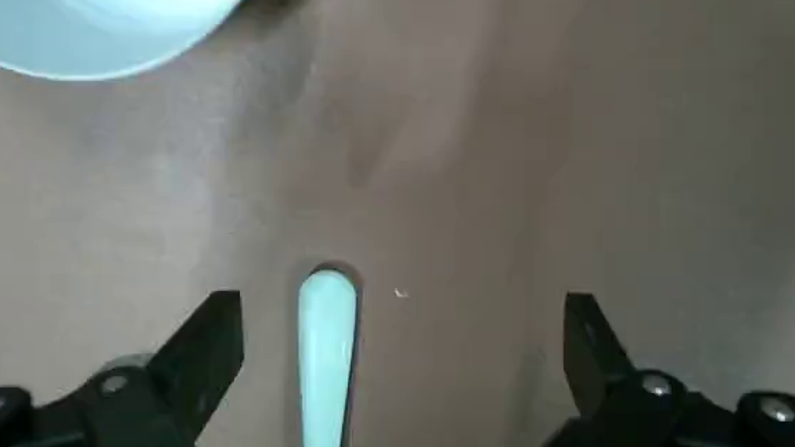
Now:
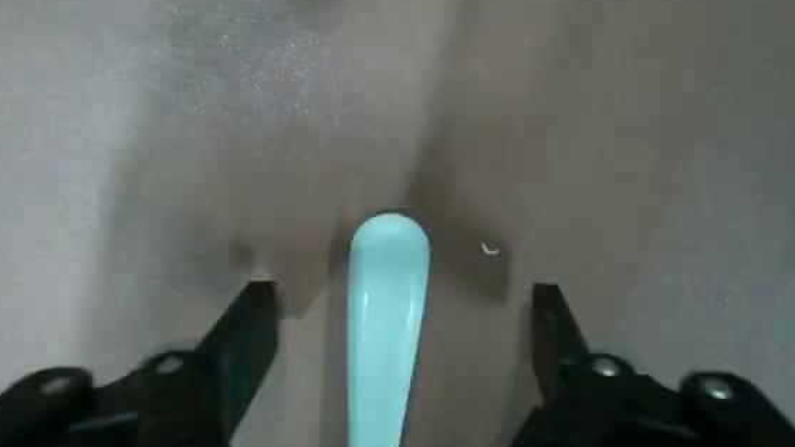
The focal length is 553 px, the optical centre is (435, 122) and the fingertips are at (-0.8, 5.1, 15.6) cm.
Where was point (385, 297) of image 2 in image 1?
[324, 333]
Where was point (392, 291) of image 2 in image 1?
[329, 329]
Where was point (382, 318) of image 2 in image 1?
[324, 345]
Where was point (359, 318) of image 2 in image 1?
[306, 350]
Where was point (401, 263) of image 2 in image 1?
[335, 308]
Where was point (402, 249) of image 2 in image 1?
[336, 298]
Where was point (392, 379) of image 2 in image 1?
[333, 401]
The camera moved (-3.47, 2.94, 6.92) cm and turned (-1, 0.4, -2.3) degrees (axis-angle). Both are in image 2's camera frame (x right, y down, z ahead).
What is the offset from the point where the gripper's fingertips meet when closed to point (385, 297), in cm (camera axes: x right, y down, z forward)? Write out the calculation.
Match in image 1: (324, 333)
Lens distortion: small
Without the rotation = (324, 333) rotated by (1, -0.4, 2.3) degrees = (313, 318)
Shift in x = 313 - 385 = -72 px
Pixels from centre = 313 - 435 = -122 px
Depth = (focal length · move right - pixels from centre · move ahead) / shift = (553 · (-3.47) - (-122) · 6.92) / (-72) = (-1918.91 - (-844.24)) / (-72) = -1074.67 / (-72) = 14.9 cm
Right of the camera = (x - centre x) · depth / focal length = (385 - 435) · 14.9 / 553 = -1.3 cm
Down from the camera = (y - centre y) · depth / focal length = (297 - 122) · 14.9 / 553 = 4.7 cm
Offset = (right, down, depth) - fingertips = (-1.3, 4.7, 14.9) - (-0.8, 5.1, 15.6) = (-0.5, -0.4, -0.7) cm
Between the fingers? yes
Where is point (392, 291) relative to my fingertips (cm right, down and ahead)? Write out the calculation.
Match in image 1: (329, 329)
Lens distortion: small
Without the rotation = (329, 329) rotated by (1, -0.4, 2.3) degrees = (318, 314)
Shift in x = 318 - 392 = -74 px
Pixels from centre = 318 - 435 = -117 px
Depth = (focal length · move right - pixels from centre · move ahead) / shift = (553 · (-3.47) - (-117) · 6.92) / (-74) = (-1918.91 - (-809.64)) / (-74) = -1109.27 / (-74) = 15.0 cm
Right of the camera = (x - centre x) · depth / focal length = (392 - 435) · 15.0 / 553 = -1.2 cm
Down from the camera = (y - centre y) · depth / focal length = (291 - 122) · 15.0 / 553 = 4.6 cm
Offset = (right, down, depth) - fingertips = (-1.2, 4.6, 15.0) - (-0.8, 5.1, 15.6) = (-0.4, -0.5, -0.6) cm
Between the fingers? yes
